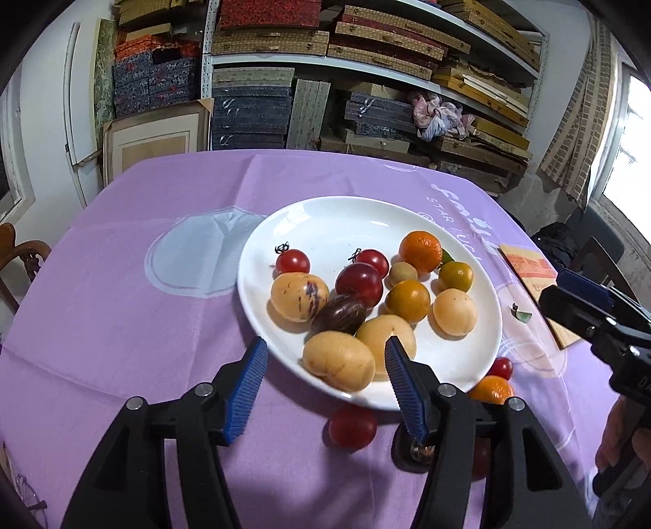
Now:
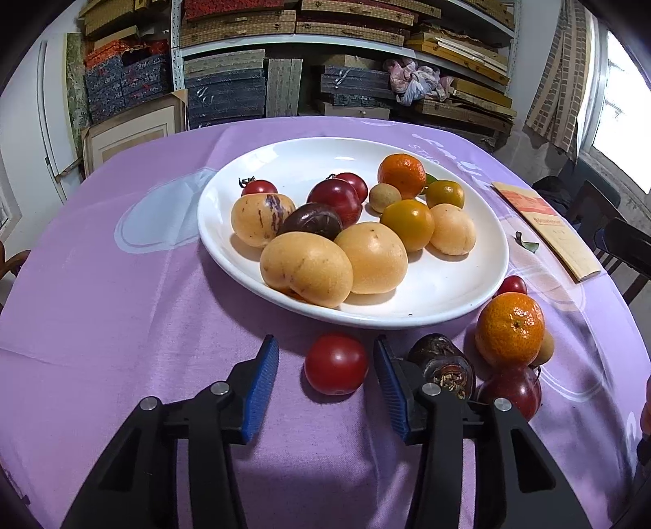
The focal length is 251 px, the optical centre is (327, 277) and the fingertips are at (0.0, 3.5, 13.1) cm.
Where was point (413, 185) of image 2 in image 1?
[430, 263]
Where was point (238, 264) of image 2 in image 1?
[273, 336]
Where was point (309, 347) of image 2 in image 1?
[332, 412]
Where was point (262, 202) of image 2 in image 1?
[303, 288]
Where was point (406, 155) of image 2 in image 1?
[427, 233]
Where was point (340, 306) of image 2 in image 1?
[363, 391]
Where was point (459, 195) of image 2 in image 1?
[468, 278]
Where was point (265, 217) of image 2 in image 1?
[304, 304]
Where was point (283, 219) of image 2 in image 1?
[319, 307]
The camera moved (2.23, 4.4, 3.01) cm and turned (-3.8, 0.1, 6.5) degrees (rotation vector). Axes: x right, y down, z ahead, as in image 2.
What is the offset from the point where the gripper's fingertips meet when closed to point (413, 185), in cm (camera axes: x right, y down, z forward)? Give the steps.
In image 1: (430, 263)
Lens distortion: too large to triangulate
Depth by eye ≈ 21.1 cm
Right of the camera ≈ 7.9 cm
Down from the camera ≈ -8.5 cm
From the fingertips = (right, down, depth) − fingertips = (7.9, -8.5, 21.1) − (0.0, 3.5, 13.1) = (7.9, -12.0, 8.0) cm
Between the fingers? no
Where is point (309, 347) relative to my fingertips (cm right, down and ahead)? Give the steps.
In image 1: (332, 412)
Lens distortion: too large to triangulate
Depth by eye ≈ 13.8 cm
Right of the camera ≈ -1.0 cm
Down from the camera ≈ 4.0 cm
From the fingertips = (right, down, depth) − fingertips = (-1.0, 4.0, 13.8) − (0.0, 3.5, 13.1) = (-1.0, 0.5, 0.7) cm
Between the fingers? maybe
